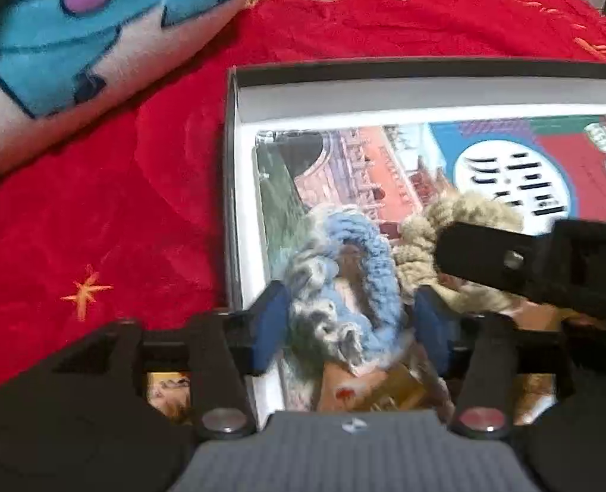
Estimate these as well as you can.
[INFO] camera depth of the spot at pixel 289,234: 0.213 metres
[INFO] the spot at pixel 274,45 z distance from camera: 0.326 metres
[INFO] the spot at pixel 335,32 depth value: 0.339 metres
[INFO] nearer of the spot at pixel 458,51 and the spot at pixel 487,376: the spot at pixel 487,376
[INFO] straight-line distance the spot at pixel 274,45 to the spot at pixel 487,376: 0.317 metres
